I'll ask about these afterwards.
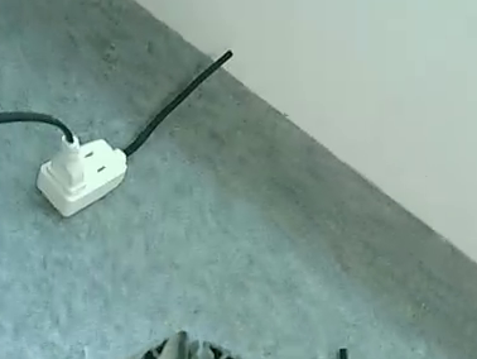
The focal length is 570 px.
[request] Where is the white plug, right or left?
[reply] Left.
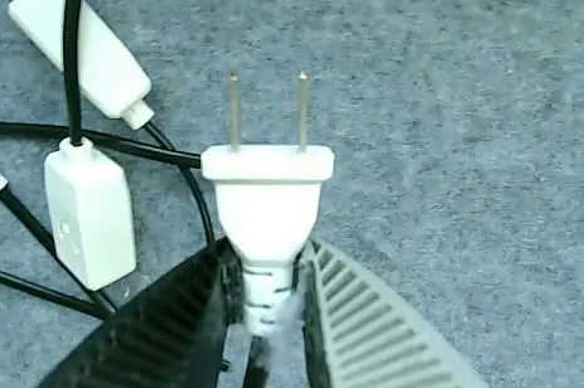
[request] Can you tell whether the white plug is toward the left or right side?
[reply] Left.
